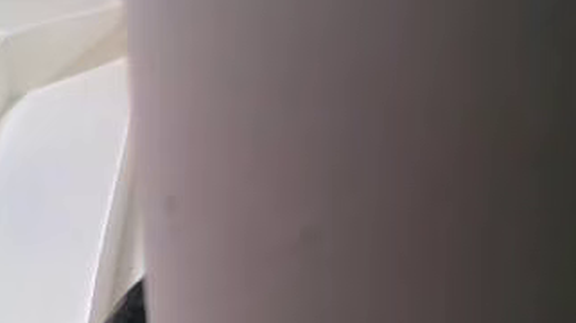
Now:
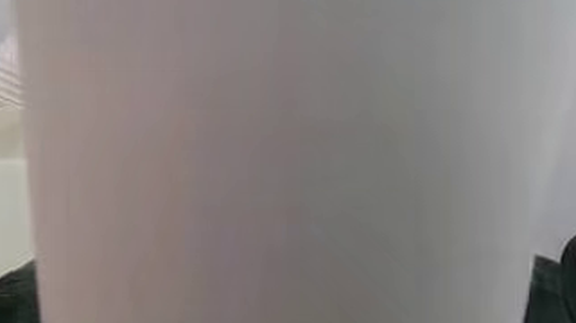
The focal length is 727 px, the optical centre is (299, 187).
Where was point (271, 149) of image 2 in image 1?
out of view
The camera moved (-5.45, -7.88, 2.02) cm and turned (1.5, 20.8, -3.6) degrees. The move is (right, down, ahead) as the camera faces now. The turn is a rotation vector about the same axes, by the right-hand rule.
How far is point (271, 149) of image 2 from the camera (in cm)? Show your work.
Match in image 1: out of view, so can't triangulate
Estimated depth ≈ 4.8 cm
